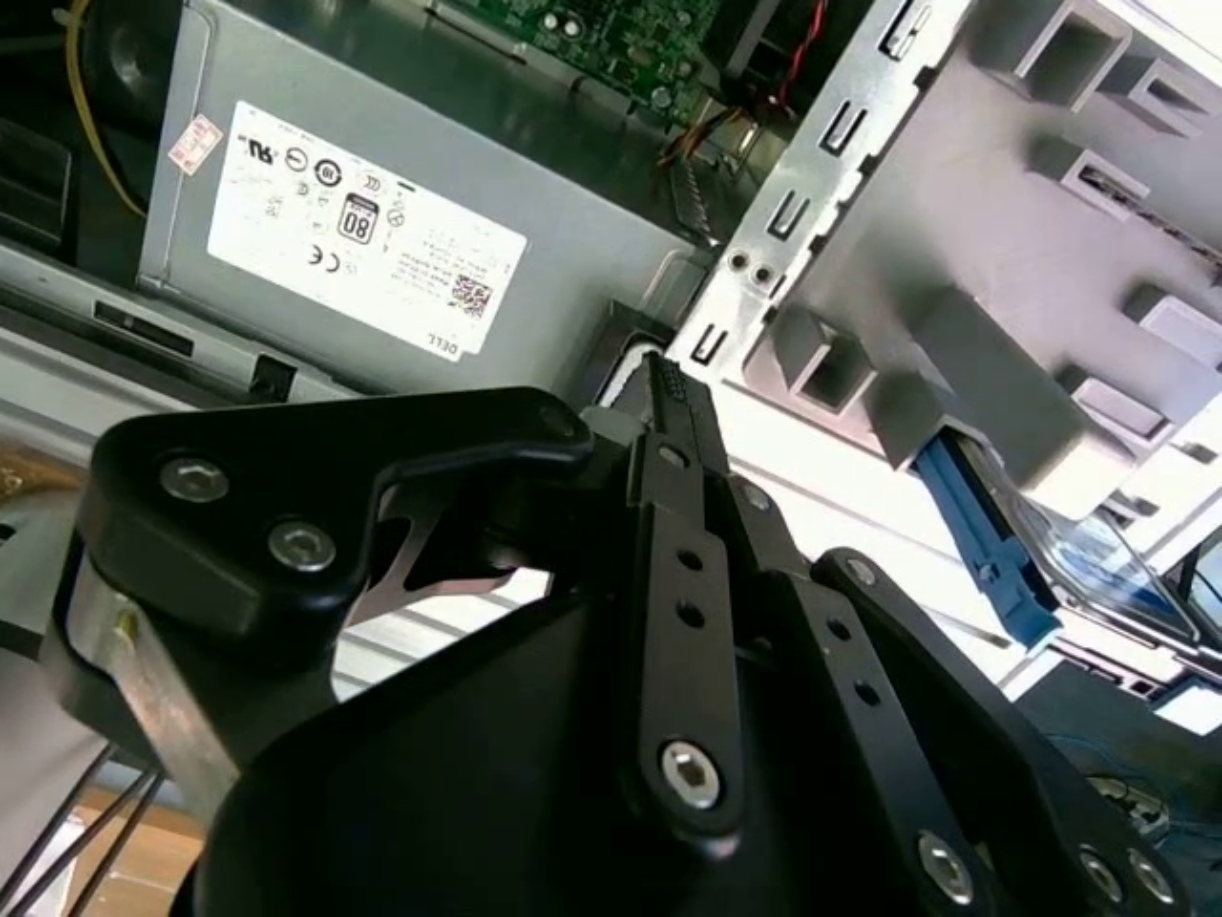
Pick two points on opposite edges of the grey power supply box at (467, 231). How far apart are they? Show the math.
True size ≈ 13.2 cm
Edge pixels: (170, 97), (655, 316)
Size in pixels = √((655 − 170)² + (316 − 97)²) = 532 px
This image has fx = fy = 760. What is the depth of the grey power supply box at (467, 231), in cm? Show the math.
Depth = focal length × true size ÷ size in pixels = 760 × 13.2 ÷ 532 = 18.9 cm
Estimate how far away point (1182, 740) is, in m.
1.73
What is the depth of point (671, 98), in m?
0.30
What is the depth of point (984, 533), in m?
0.30
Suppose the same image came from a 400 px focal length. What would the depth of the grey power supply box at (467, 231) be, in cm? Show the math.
Depth = focal length × true size ÷ size in pixels = 400 × 13.2 ÷ 532 = 9.9 cm
